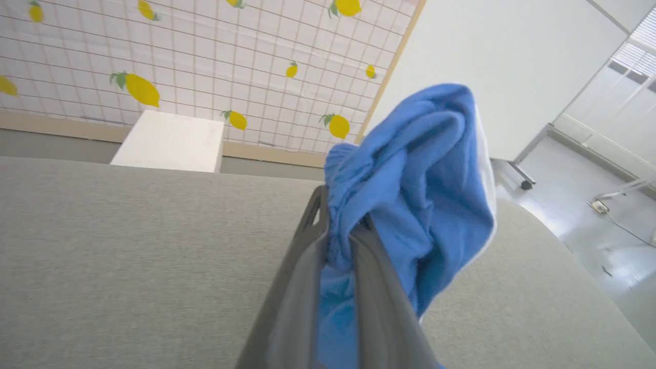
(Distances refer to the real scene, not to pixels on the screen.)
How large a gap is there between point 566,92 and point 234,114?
5.167ft

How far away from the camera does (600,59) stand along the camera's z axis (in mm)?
1106

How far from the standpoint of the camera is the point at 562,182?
1.870 metres

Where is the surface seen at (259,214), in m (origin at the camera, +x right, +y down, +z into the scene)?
(-0.084, 0.049, 0.306)

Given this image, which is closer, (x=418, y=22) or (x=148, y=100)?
(x=148, y=100)

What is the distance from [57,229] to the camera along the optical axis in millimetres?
218

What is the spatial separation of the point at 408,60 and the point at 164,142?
862mm

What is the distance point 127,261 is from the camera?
0.217m

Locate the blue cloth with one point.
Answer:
(409, 195)

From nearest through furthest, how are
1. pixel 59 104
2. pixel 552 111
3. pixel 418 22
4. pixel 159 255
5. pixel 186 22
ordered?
pixel 159 255 → pixel 186 22 → pixel 59 104 → pixel 418 22 → pixel 552 111

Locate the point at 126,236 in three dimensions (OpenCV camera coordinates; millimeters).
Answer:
(-195, 60, 235)

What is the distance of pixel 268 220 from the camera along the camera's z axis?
303 millimetres

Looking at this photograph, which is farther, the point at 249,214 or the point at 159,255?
the point at 249,214

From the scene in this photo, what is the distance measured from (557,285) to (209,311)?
518mm

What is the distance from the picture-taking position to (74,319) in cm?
17.5

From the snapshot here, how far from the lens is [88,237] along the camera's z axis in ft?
0.730

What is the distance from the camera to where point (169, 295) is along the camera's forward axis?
0.208m

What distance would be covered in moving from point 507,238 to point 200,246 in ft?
1.633
